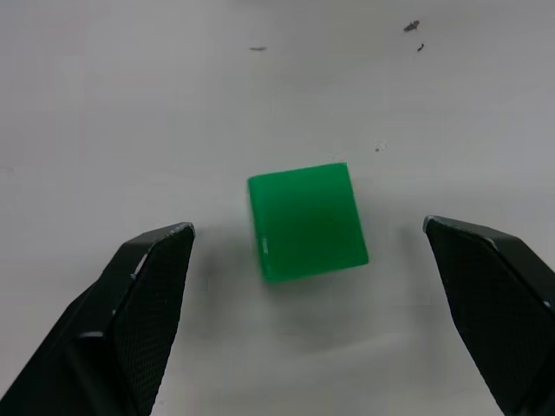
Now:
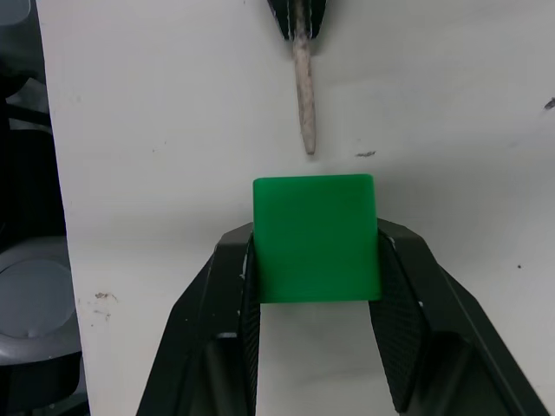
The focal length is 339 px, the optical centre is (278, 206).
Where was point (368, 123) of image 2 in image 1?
[262, 21]
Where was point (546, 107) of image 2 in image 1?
[405, 29]
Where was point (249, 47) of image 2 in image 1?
out of view
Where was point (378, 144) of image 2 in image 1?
[268, 38]
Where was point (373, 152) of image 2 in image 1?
[263, 44]
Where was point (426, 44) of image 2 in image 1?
out of view
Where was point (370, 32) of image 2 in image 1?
out of view
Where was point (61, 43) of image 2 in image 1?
out of view
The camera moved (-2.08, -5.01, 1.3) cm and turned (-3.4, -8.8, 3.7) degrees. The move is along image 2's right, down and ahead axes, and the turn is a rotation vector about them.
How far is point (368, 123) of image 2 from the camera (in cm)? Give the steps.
Match in image 1: (262, 21)
Lens distortion: small
With the camera's turn undone = (262, 21) rotated by (3.4, 8.8, -3.7) degrees = (301, -7)
Parallax in y = -7 - 123 = -130 px
Pixels from centre = -7 - 206 = -213 px
Depth = (focal length * move down - pixels from centre * move ahead) / parallax = (339 * (-5.01) - (-213) * 1.3) / (-130) = (-1698.39 - (-276.9)) / (-130) = -1421.49 / (-130) = 10.9 cm
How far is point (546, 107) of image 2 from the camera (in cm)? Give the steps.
Match in image 1: (405, 29)
Lens distortion: too large to triangulate
Depth by eye ~ 10.6 cm
